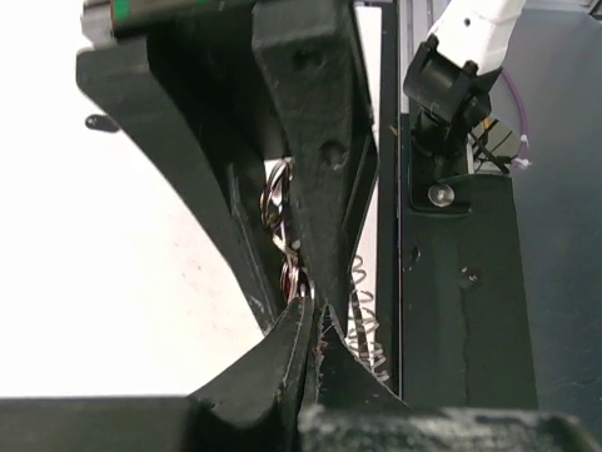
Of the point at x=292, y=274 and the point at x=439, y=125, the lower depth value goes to the point at x=292, y=274.
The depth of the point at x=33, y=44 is 28.1 inches.
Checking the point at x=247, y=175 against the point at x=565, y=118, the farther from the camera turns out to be the point at x=565, y=118.
